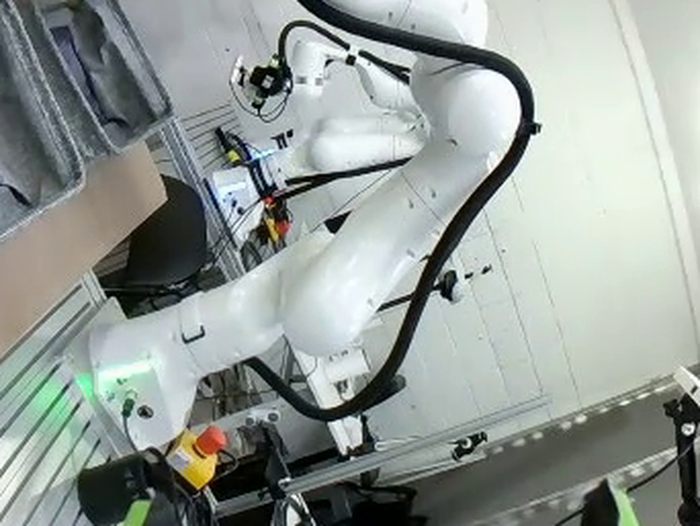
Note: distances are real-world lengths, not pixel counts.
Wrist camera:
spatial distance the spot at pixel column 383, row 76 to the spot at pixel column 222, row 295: 1.293 m
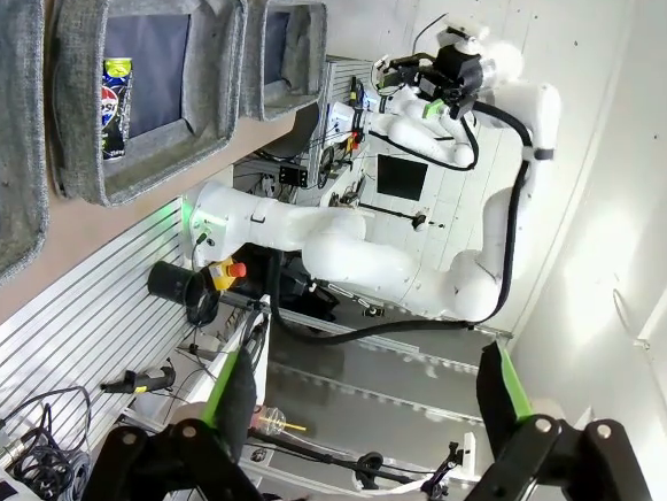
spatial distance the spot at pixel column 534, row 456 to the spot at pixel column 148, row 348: 0.966 m
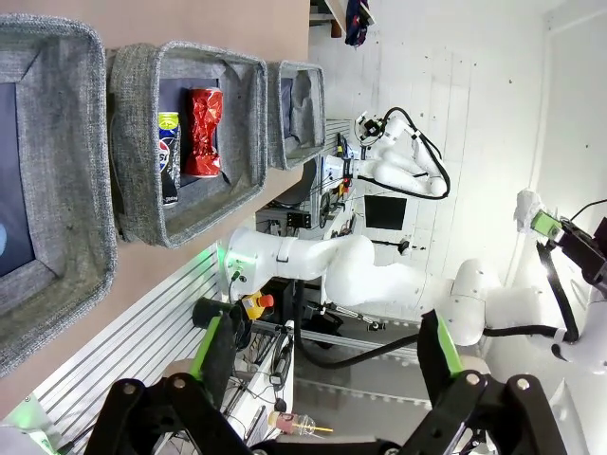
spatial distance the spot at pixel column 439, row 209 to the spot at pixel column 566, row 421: 2.435 m
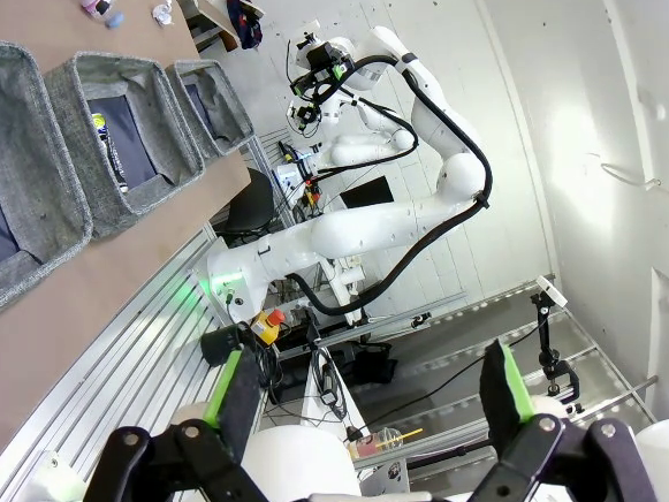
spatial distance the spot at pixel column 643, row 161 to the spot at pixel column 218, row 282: 2.198 m
